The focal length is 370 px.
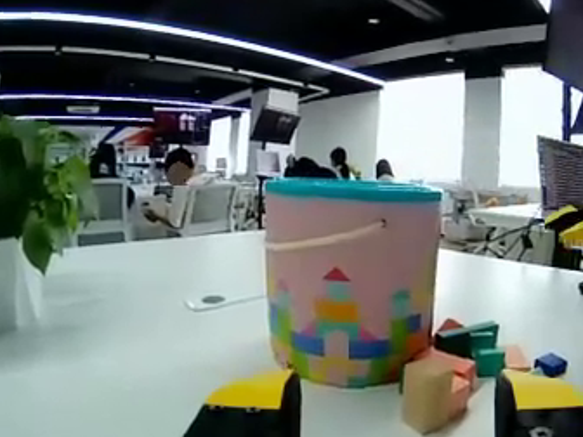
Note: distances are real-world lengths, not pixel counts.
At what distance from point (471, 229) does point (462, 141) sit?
1350 mm

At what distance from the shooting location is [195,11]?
3.755m

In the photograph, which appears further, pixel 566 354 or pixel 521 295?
pixel 521 295

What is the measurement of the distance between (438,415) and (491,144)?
488.1 cm

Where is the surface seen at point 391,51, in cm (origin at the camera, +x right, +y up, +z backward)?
(127.4, 233.0, -453.1)

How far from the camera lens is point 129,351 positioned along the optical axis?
40.6 cm

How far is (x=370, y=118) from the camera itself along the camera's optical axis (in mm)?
5824

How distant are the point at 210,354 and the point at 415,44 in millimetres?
4811

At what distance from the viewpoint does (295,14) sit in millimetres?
3928

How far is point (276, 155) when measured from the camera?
3.841m

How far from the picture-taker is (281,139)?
3.692m

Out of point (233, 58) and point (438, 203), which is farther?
point (233, 58)

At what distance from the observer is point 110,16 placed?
318.6cm

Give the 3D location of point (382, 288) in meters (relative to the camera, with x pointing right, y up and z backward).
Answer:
(0.083, -0.065, -0.325)

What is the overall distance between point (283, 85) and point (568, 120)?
19.484ft

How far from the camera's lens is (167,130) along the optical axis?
11.319ft

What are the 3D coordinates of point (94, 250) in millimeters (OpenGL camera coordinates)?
(-565, -86, -919)

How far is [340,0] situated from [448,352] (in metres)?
4.053

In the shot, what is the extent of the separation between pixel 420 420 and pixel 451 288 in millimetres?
434

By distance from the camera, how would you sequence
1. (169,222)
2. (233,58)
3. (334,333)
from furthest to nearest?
(233,58) > (169,222) > (334,333)

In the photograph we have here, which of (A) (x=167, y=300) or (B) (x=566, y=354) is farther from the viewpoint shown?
(A) (x=167, y=300)

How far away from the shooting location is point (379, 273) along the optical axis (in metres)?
0.323

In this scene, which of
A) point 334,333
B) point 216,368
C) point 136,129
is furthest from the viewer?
point 136,129
